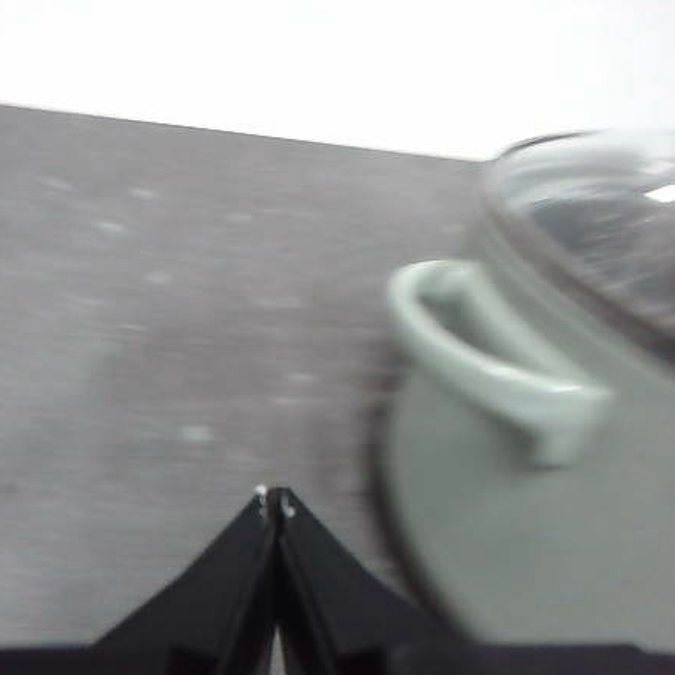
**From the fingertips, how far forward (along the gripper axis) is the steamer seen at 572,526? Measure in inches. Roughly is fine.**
2 inches

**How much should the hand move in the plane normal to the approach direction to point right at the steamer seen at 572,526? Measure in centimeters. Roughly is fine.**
Right: 8 centimeters, down: 3 centimeters

